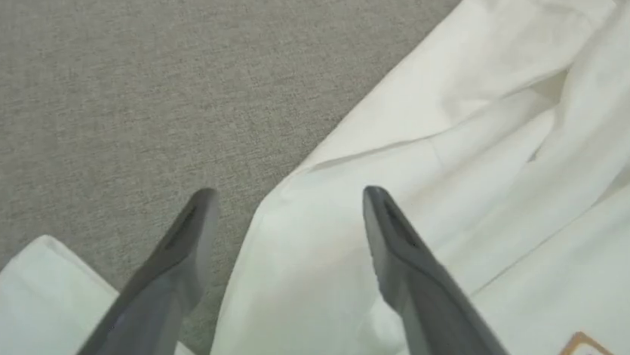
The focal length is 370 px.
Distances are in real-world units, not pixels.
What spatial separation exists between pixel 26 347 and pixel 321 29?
19.1cm

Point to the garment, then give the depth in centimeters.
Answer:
(474, 164), 16.4 centimeters

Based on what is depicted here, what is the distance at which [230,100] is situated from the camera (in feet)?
0.56

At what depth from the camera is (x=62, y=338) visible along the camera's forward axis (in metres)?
0.12

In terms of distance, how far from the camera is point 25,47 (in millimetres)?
171

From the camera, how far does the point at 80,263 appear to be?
132 millimetres

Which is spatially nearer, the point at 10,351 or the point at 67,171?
the point at 10,351

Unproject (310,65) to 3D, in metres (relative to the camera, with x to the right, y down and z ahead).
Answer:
(-0.003, -0.057, 0.187)

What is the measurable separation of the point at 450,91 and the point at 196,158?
4.99 inches

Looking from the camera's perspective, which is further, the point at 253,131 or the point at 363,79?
the point at 363,79

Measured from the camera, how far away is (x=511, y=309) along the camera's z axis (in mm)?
138

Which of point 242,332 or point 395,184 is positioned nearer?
point 242,332

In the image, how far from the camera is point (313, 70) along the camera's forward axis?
186mm

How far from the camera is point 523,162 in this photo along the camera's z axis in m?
0.17

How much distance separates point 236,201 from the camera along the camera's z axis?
5.96 inches

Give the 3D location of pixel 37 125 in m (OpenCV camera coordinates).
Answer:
(-0.125, -0.023, 0.153)

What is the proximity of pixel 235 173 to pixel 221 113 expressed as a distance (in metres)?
0.03
